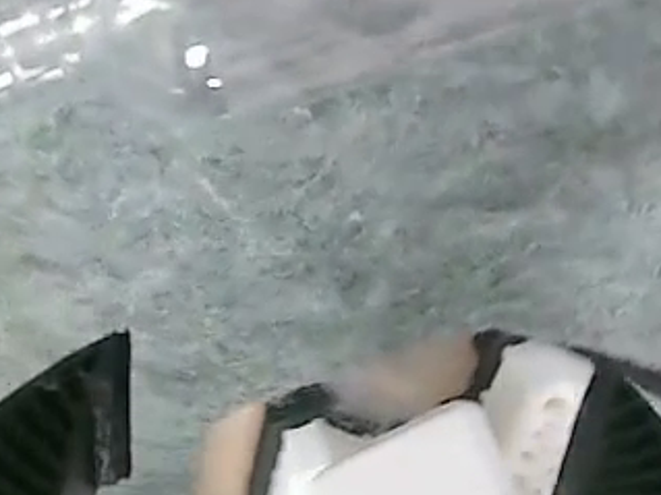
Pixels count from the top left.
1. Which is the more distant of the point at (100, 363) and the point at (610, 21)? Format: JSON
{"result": "point at (610, 21)"}
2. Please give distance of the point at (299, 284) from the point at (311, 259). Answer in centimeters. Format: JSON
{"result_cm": 0.7}
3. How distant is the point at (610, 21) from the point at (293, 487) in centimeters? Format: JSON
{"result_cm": 12.4}
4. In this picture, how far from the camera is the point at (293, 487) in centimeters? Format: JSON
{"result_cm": 22.4}
